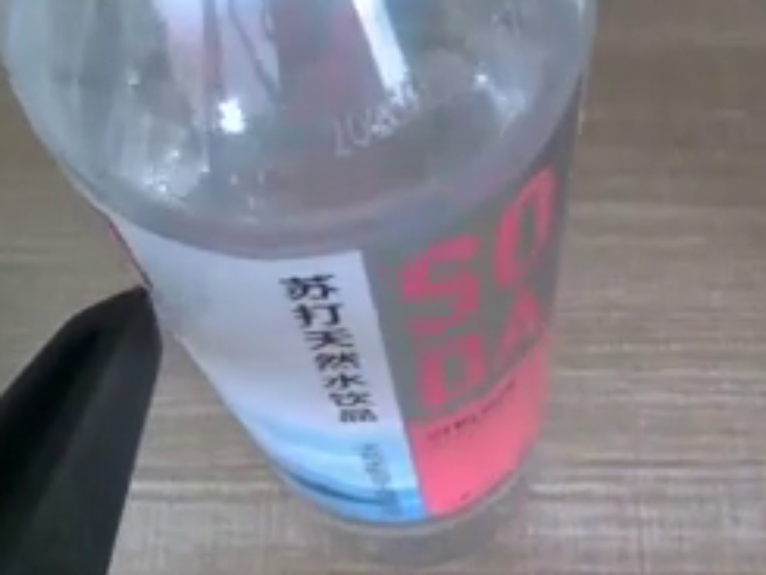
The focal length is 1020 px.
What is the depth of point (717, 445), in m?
0.237
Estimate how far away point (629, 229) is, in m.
0.261
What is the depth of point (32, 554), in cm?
8.3
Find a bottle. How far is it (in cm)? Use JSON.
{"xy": [323, 189], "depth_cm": 8.7}
